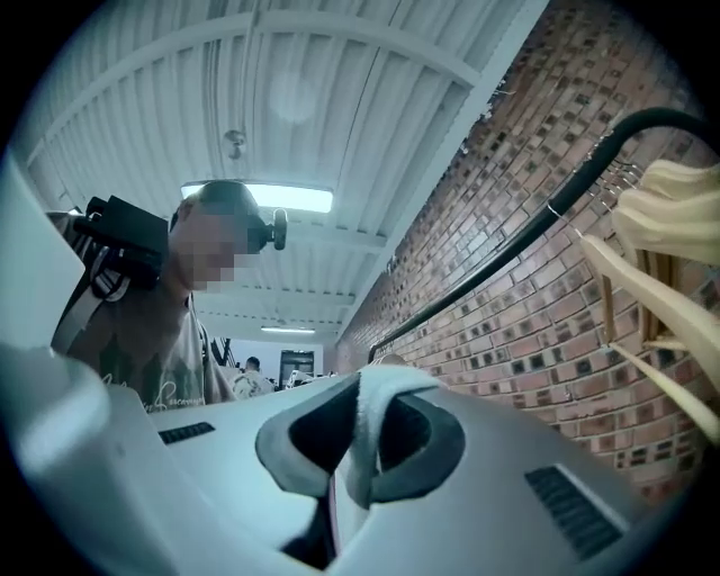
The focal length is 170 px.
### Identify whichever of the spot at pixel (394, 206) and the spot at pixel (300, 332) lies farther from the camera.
spot at pixel (300, 332)

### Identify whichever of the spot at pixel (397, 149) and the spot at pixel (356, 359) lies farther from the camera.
spot at pixel (356, 359)

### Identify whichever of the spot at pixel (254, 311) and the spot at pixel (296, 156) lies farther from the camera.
spot at pixel (254, 311)

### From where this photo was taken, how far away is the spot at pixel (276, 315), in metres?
3.70

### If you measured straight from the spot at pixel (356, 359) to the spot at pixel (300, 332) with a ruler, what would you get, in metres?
1.73

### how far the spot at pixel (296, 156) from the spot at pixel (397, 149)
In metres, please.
0.83

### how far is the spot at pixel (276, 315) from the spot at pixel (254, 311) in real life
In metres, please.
0.50

